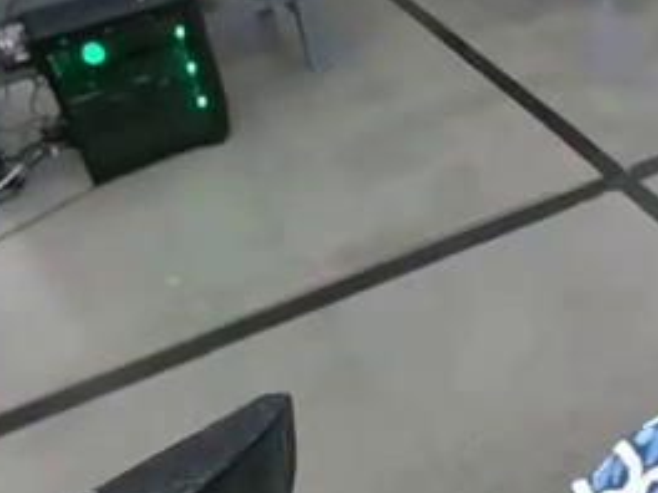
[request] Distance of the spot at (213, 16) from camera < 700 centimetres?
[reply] Yes
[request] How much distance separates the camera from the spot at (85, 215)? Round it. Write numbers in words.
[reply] Two hundred fifty-eight centimetres
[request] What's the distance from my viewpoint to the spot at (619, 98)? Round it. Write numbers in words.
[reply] Two hundred fifty-nine centimetres
